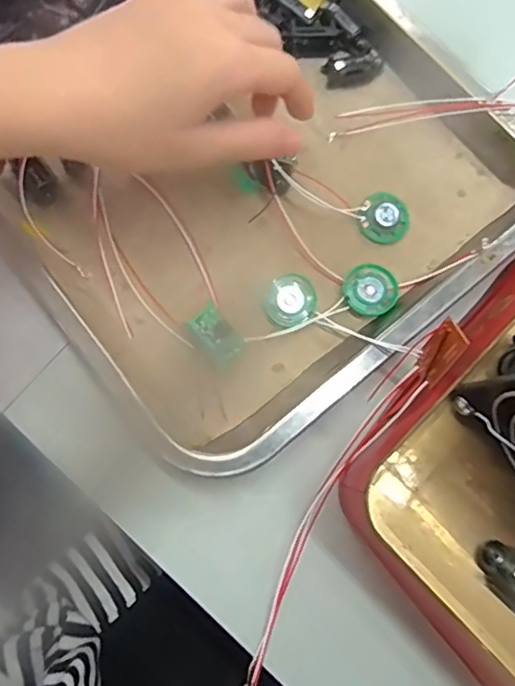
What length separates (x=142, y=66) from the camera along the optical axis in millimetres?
212

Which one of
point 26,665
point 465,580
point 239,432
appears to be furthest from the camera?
point 26,665

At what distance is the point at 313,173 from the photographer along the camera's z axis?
0.32 meters

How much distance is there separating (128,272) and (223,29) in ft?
0.45

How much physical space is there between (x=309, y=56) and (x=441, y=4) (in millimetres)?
100

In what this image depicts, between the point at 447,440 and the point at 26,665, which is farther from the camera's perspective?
the point at 26,665

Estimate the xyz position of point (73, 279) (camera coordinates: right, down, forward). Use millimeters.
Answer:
(-98, -34, 296)

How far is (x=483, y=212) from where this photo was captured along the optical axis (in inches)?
12.52

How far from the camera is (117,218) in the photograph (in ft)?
1.01

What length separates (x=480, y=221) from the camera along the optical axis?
1.041 feet

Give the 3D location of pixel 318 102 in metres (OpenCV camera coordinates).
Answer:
(0.036, -0.141, 0.323)

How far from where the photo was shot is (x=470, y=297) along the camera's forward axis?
0.977ft

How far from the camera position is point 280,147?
0.26m

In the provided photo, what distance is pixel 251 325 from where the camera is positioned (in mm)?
305

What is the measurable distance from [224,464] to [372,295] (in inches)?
4.56

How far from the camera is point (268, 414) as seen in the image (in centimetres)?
29.7

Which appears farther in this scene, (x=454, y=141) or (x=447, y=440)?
(x=454, y=141)

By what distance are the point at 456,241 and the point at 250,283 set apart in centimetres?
11.7

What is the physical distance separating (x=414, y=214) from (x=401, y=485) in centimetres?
15.8

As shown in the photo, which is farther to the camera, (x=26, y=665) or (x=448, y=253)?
(x=26, y=665)

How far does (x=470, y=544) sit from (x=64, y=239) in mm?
244

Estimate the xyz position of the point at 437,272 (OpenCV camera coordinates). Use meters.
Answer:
(0.095, -0.038, 0.304)

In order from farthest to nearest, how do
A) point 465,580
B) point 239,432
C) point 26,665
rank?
point 26,665 > point 239,432 > point 465,580
